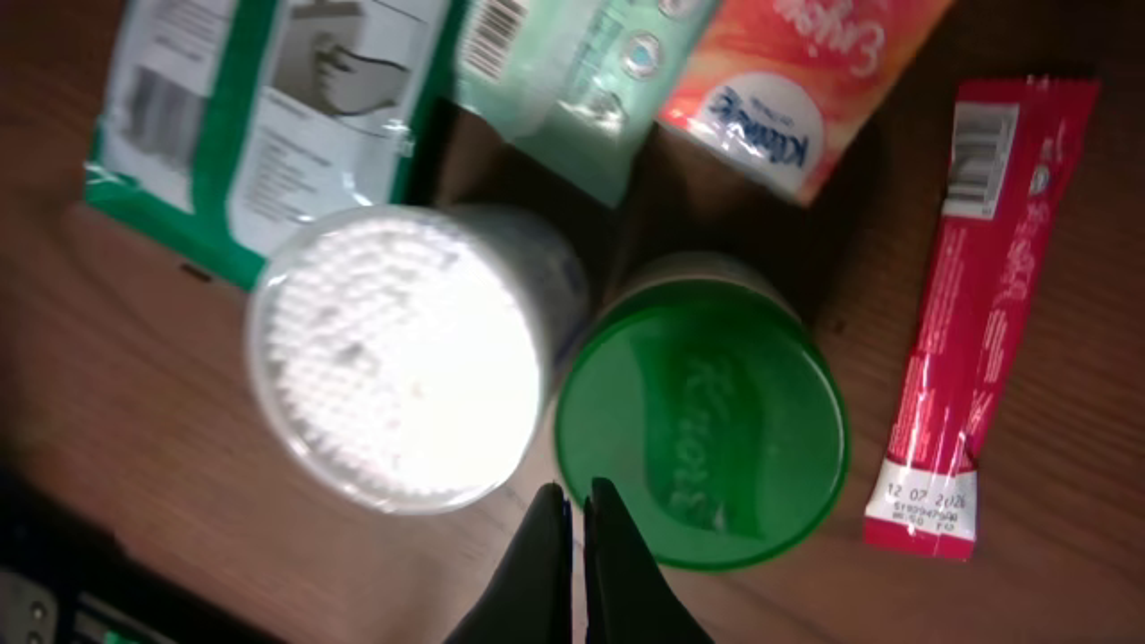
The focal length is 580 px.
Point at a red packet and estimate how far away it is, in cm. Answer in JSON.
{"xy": [1020, 117], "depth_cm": 16.4}
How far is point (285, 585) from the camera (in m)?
0.278
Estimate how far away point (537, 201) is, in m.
0.209
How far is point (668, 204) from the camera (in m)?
0.199
